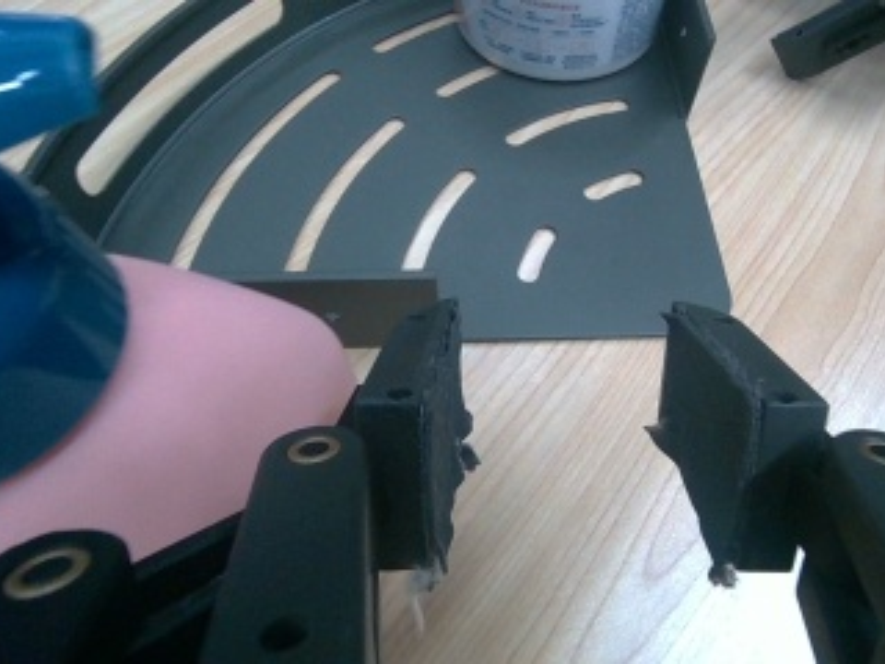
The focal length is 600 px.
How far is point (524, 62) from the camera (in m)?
0.250
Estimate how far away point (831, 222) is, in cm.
22.9
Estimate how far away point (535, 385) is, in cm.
19.2
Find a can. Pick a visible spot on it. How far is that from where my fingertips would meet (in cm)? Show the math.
Where the fingertips would meet: pixel (560, 372), depth: about 11.4 cm
Can: pixel (560, 37), depth: about 23.7 cm
Forward = object depth - fingertip depth = 23.7 - 11.4 = 12.3 cm
Right of the fingertips: about 1.1 cm
Down from the fingertips: about -12.4 cm
Total distance = sqrt(forward^2 + right^2 + down^2) = sqrt(12.3^2 + 1.1^2 + (-12.4)^2) = 17.5 cm
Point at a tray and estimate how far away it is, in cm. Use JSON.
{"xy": [587, 264], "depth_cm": 21.4}
